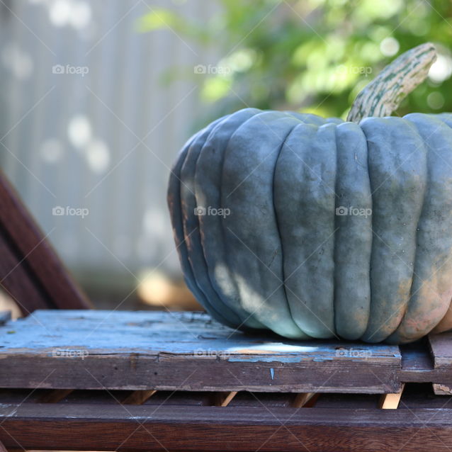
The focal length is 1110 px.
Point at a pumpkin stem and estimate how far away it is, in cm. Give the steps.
Pixel: (393, 83)
Opposite edges: (347, 120), (433, 47)
Size in the image = √((433 − 347)² + (120 − 47)²) = 113 px
True size ≈ 9.0 cm
Distance from the camera = focal length × true size / size in the image = 1110 × 9.0 / 113 = 88.4 cm
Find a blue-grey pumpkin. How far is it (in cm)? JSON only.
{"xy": [358, 217], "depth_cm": 77.3}
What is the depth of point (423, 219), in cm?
78.1
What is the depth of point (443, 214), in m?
0.78
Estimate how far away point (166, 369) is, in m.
0.75
